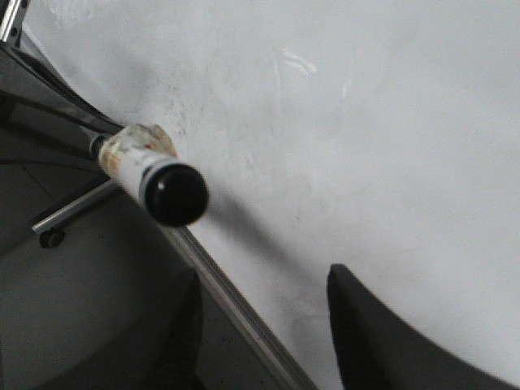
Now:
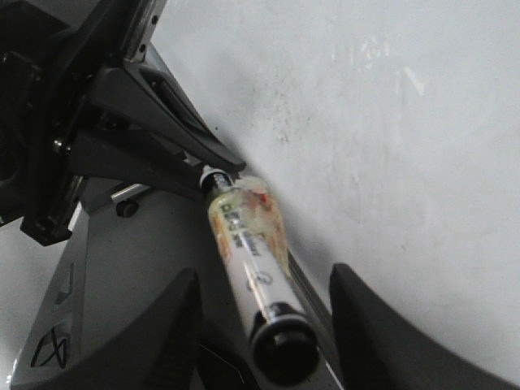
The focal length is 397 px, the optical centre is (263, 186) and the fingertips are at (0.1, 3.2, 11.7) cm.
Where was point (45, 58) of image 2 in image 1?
out of view
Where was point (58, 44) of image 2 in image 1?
out of view
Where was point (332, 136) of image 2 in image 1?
[225, 123]
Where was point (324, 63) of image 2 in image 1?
[209, 53]
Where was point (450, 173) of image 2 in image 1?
[327, 142]
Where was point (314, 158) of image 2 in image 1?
[211, 146]
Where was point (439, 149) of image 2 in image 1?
[316, 121]
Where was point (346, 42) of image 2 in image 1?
[225, 30]
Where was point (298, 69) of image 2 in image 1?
[186, 61]
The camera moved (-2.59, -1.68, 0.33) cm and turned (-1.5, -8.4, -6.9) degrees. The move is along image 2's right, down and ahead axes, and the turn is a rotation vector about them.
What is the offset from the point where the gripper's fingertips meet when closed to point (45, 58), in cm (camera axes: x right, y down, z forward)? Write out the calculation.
Same point in image 1: out of view, so can't triangulate
Estimated depth ≈ 18.3 cm
Right of the camera ≈ -9.9 cm
Down from the camera ≈ -5.8 cm
Offset = (right, down, depth) - fingertips = (-9.9, -5.8, 18.3) - (0.1, 3.2, 11.7) = (-10.0, -9.0, 6.6) cm
Would closing now pinch that exact spot? no
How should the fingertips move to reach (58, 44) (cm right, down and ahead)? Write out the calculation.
Same point in image 1: out of view, so can't triangulate
Estimated depth ≈ 18.2 cm
Right of the camera = (x - centre x) · depth / focal length = (58 - 263) · 18.2 / 397 = -9.4 cm
Down from the camera = (y - centre y) · depth / focal length = (44 - 186) · 18.2 / 397 = -6.5 cm
Offset = (right, down, depth) - fingertips = (-9.4, -6.5, 18.2) - (0.1, 3.2, 11.7) = (-9.5, -9.7, 6.5) cm
Would closing now pinch that exact spot? no
